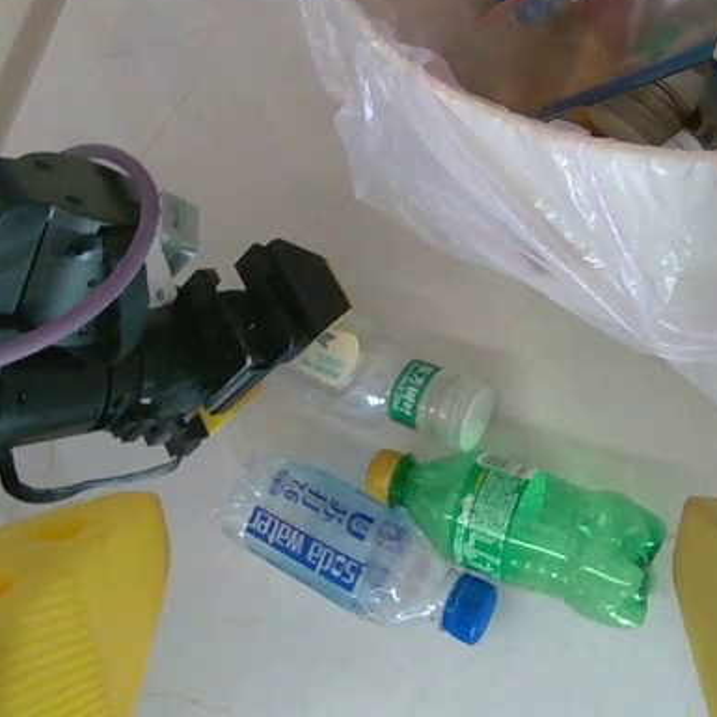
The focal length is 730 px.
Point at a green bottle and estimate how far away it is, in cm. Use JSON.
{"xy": [513, 522], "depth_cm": 36.2}
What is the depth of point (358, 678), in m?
0.418
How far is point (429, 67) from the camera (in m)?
0.172
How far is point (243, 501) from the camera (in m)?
0.421
